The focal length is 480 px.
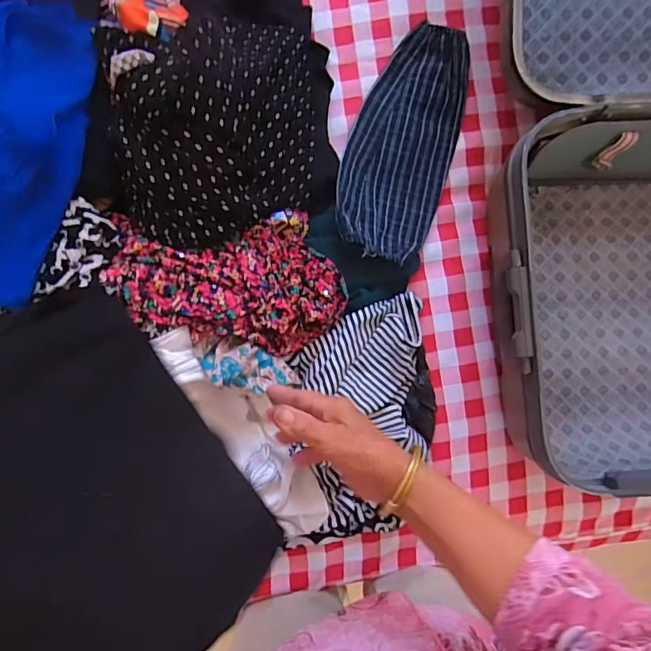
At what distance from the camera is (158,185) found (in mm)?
525

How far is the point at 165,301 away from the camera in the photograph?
0.541 m

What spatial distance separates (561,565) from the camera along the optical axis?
311 millimetres

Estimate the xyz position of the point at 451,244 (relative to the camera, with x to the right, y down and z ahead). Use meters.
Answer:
(0.172, -0.111, 0.656)

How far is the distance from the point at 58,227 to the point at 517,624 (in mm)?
561

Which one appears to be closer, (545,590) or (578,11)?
(545,590)

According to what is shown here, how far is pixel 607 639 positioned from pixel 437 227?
0.491 meters

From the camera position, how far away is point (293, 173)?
59.8 cm

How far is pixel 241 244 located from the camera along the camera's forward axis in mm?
572

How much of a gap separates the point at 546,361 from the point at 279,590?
0.481 m

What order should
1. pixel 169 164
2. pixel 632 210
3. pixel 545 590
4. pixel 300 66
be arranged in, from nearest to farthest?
pixel 545 590 < pixel 169 164 < pixel 300 66 < pixel 632 210

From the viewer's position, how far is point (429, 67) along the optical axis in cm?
64.0

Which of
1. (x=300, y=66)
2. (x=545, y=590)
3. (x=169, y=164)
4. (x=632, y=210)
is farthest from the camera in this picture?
(x=632, y=210)

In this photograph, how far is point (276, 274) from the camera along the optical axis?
58.8cm

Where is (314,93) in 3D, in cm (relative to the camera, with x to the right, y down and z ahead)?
(-1.4, -29.7, 61.3)

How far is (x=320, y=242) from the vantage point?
0.616 metres

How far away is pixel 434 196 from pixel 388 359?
0.235 metres

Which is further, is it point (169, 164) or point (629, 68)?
point (629, 68)

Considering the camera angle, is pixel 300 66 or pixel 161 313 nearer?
pixel 161 313

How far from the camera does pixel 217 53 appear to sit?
0.542 meters

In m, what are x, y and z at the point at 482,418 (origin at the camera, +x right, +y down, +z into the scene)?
(0.214, 0.127, 0.653)

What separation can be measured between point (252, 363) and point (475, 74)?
0.503 m

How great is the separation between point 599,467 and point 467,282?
0.284 metres
